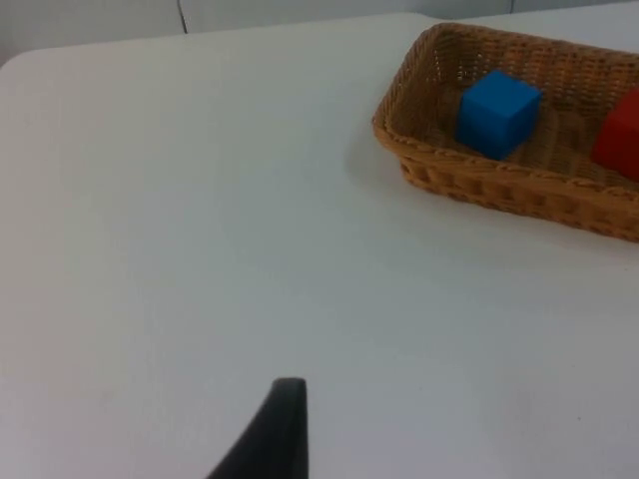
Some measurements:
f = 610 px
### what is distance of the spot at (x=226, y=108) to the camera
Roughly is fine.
64 centimetres or so.

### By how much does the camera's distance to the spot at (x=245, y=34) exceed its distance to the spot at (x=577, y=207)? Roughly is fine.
Just about 24 centimetres.

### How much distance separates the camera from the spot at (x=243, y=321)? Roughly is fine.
The depth is 47 centimetres.

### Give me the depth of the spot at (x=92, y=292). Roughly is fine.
It's roughly 49 centimetres from the lens.

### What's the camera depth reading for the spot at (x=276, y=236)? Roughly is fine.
Somewhere near 52 centimetres.

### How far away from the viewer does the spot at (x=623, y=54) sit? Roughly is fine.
Its depth is about 56 centimetres.

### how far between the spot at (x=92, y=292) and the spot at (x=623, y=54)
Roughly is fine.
It comes to 51 centimetres.

